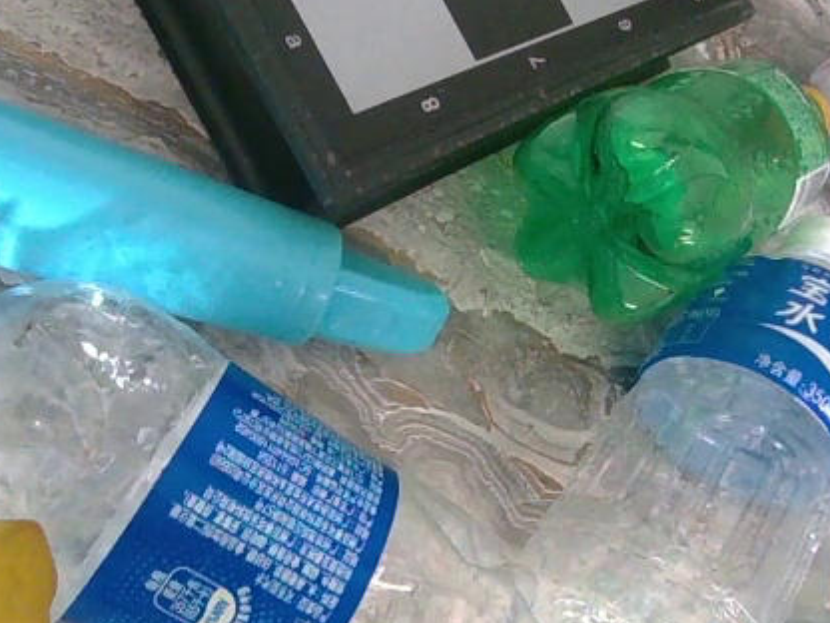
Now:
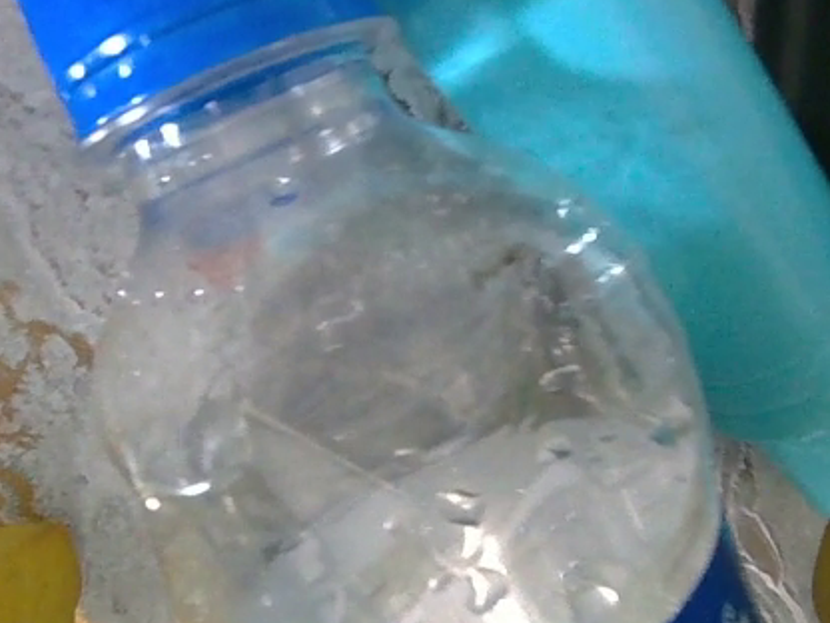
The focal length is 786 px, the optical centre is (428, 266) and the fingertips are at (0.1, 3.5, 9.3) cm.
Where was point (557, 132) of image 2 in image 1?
[73, 257]
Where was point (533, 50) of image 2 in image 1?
[31, 231]
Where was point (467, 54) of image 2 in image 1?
[5, 248]
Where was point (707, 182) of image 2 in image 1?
[161, 233]
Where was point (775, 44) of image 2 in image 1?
[217, 130]
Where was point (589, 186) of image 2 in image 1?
[105, 270]
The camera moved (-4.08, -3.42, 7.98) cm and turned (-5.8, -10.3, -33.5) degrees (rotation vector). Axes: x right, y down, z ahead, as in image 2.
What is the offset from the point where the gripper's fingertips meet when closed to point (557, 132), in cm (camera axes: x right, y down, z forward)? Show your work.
Match in image 1: (73, 257)
Lens distortion: small
Corrected for the turn = (73, 257) rotated by (5.8, 10.3, 33.5) degrees = (302, 36)
Shift in x = 302 - 557 = -255 px
Pixels from centre = 302 - 428 = -126 px
Depth = (focal length · move right - pixels from centre · move ahead) / shift = (786 · (-4.08) - (-126) · 7.98) / (-255) = (-3206.88 - (-1005.48)) / (-255) = -2201.4 / (-255) = 8.6 cm
Right of the camera = (x - centre x) · depth / focal length = (557 - 428) · 8.6 / 786 = 1.4 cm
Down from the camera = (y - centre y) · depth / focal length = (132 - 266) · 8.6 / 786 = -1.5 cm
Offset = (right, down, depth) - fingertips = (1.4, -1.5, 8.6) - (0.1, 3.5, 9.3) = (1.3, -5.0, -0.7) cm
Would closing now pinch that exact spot? no
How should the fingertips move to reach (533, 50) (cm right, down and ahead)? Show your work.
Match in image 1: (31, 231)
Lens distortion: small
Corrected for the turn = (31, 231) rotated by (5.8, 10.3, 33.5) degrees = (283, -7)
Shift in x = 283 - 533 = -250 px
Pixels from centre = 283 - 428 = -145 px
Depth = (focal length · move right - pixels from centre · move ahead) / shift = (786 · (-4.08) - (-145) · 7.98) / (-250) = (-3206.88 - (-1157.1)) / (-250) = -2049.78 / (-250) = 8.2 cm
Right of the camera = (x - centre x) · depth / focal length = (533 - 428) · 8.2 / 786 = 1.1 cm
Down from the camera = (y - centre y) · depth / focal length = (50 - 266) · 8.2 / 786 = -2.3 cm
Offset = (right, down, depth) - fingertips = (1.1, -2.3, 8.2) - (0.1, 3.5, 9.3) = (1.0, -5.8, -1.1) cm
Would closing now pinch that exact spot? no
